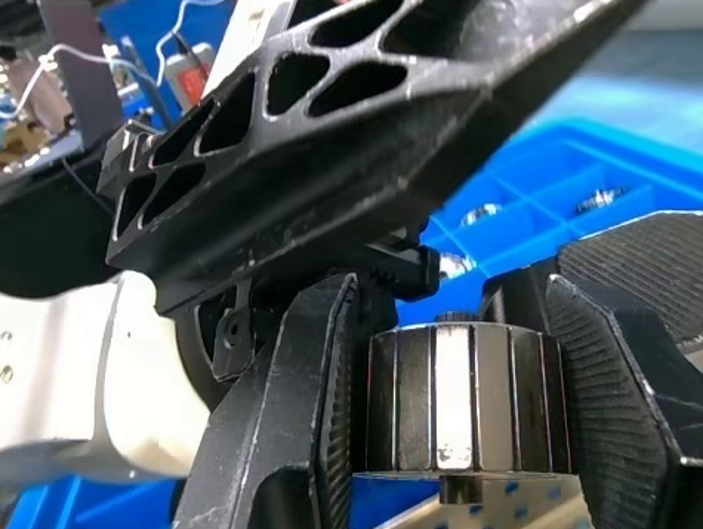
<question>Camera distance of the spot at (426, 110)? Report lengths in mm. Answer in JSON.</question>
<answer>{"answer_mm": 67}</answer>
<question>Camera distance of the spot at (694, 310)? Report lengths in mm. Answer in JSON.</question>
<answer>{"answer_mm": 99}</answer>
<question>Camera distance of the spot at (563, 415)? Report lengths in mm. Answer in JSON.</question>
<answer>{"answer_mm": 82}</answer>
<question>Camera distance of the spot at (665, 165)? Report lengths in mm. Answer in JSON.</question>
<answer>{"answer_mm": 310}</answer>
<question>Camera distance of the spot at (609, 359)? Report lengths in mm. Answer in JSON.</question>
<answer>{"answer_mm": 73}</answer>
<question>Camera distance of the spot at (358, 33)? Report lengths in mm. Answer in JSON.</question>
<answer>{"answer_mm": 77}</answer>
